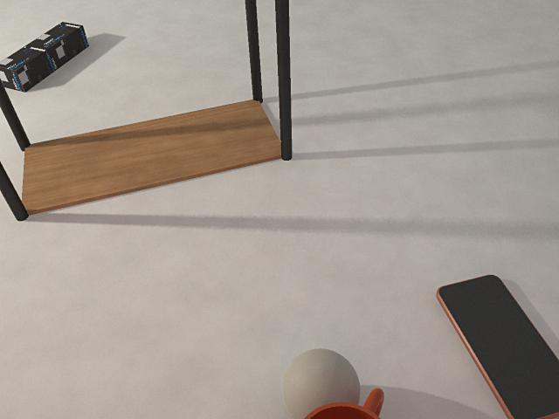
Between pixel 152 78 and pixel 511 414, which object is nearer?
pixel 511 414

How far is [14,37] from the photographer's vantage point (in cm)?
103.9

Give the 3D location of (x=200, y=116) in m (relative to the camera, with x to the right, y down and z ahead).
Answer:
(-0.123, -0.145, 0.812)

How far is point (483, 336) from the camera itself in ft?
1.703

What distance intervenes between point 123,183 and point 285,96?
24.8 cm

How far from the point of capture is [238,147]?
75.3cm

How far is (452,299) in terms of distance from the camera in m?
0.551

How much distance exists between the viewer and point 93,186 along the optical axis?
2.307 feet

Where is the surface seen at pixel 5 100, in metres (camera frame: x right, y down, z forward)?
(-0.376, -0.149, 0.714)

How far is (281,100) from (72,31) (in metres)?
0.514

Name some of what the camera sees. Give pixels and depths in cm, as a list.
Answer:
- ball [318,382]: 42.7 cm
- box [43,57]: 90.5 cm

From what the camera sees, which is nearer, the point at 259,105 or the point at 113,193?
the point at 113,193

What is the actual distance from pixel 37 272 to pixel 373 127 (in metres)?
0.501

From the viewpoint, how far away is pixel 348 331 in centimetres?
53.8

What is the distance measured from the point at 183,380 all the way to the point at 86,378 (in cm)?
9.7

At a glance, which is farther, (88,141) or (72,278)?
(88,141)

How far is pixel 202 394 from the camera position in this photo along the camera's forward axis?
49.4cm

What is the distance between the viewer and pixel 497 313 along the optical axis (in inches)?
21.14
